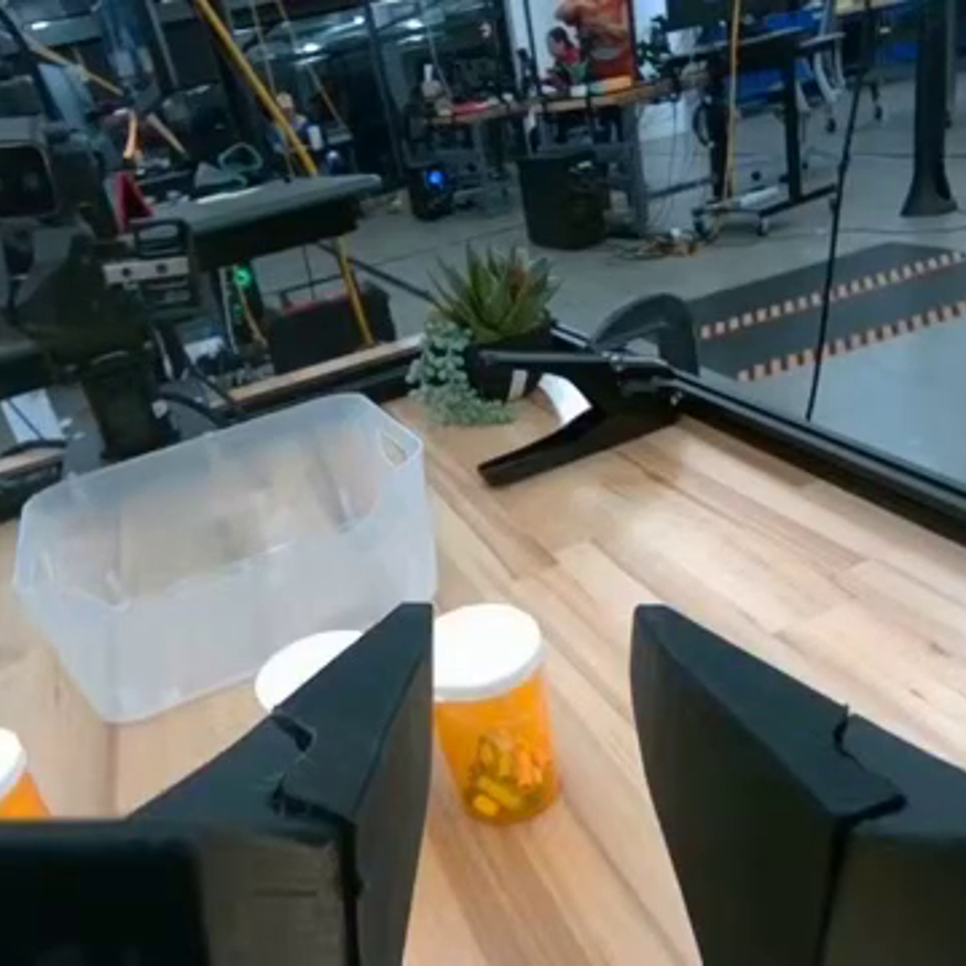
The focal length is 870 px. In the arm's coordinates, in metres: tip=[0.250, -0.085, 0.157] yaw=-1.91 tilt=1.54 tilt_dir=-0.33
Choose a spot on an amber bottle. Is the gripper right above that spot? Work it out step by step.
Amber bottle: pixel (487, 704)
Where the gripper would land: below the picture
Error right in the picture ≈ -0.026 m
Error up in the picture ≈ 0.139 m
Picture right, in the arm's axes = (cos(yaw), sin(yaw)) = (cos(-1.91), sin(-1.91)) = (-0.333, -0.943)
Picture up, in the arm's axes = (-sin(yaw), cos(yaw)) = (0.943, -0.333)
Move = error right · picture right + error up · picture up = -0.026 · (-0.333, -0.943) + 0.139 · (0.943, -0.333) = (0.140, -0.022) m
New position = tip + move = (0.250, -0.085) + (0.140, -0.022) = (0.390, -0.107) m
Length of the move = √(0.140² + (-0.022)²) = 0.142 m
Lined up (within 0.02 m)? 0.142 ≥ 0.02, so no
